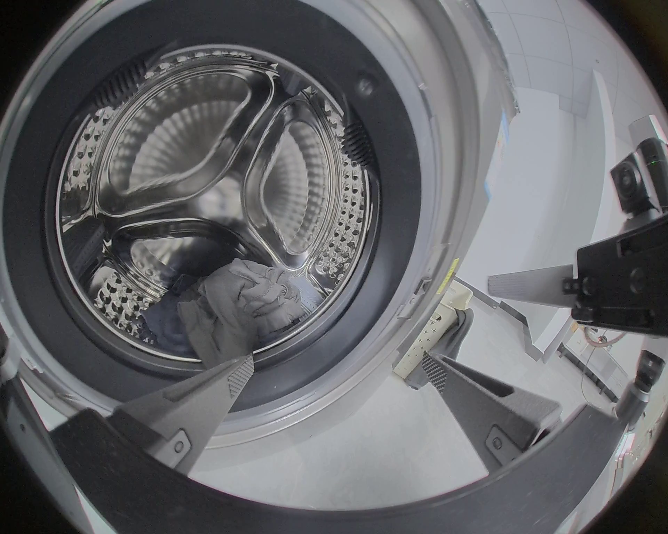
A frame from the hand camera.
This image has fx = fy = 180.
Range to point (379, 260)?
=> 18.0 cm
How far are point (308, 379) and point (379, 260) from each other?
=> 15.4 cm
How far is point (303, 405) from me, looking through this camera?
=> 19.8 cm
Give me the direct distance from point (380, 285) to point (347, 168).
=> 28.6 cm
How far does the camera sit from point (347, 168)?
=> 35.3 cm
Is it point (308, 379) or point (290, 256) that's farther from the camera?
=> point (290, 256)
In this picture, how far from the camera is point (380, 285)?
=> 18.2 cm
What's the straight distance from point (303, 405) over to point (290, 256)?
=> 32.2 cm
